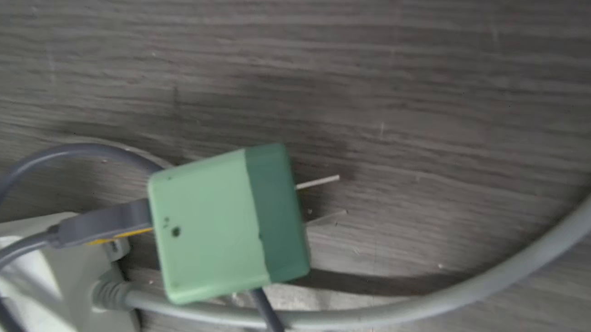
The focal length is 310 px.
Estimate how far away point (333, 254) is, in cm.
12.7
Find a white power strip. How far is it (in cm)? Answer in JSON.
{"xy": [46, 284], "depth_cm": 13.0}
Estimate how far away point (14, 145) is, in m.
0.152
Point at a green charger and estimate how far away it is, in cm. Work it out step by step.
Pixel: (225, 202)
Edges: (156, 239), (299, 207)
Size in pixels = sqrt((299 - 156)^2 + (239 - 207)^2) = 147 px
True size: about 4.8 cm
Depth = focal length * true size / size in pixels = 310 * 4.8 / 147 = 10.1 cm
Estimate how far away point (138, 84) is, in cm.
12.7
